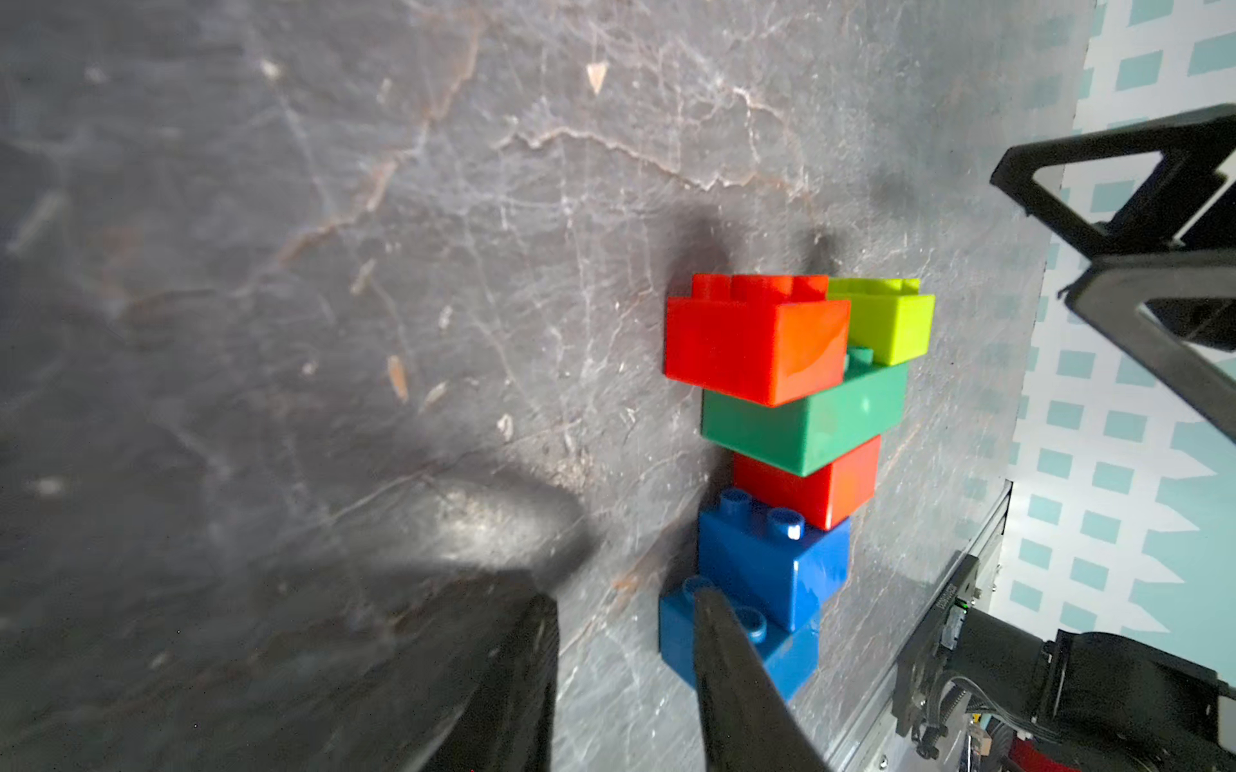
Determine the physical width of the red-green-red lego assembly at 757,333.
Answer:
Maybe 28 mm.
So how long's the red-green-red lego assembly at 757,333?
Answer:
Probably 44 mm.
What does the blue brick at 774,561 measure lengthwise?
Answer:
Estimated 44 mm.
